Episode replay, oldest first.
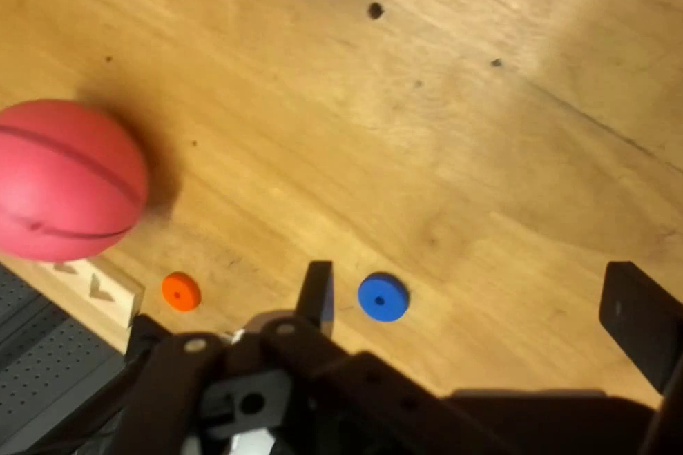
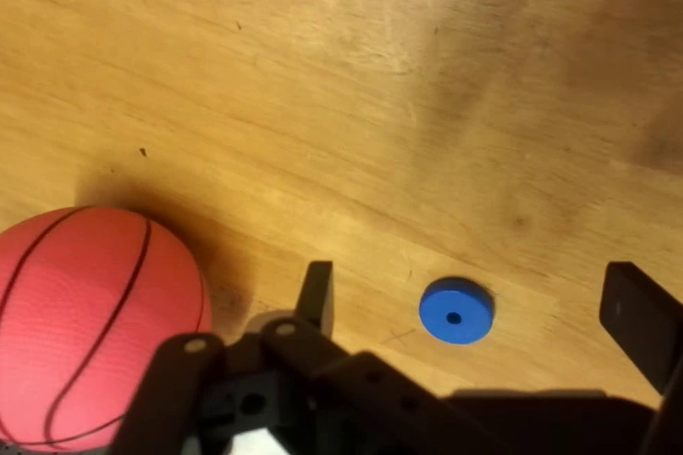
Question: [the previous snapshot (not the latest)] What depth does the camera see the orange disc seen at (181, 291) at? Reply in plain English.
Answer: It's roughly 45.5 cm from the lens.

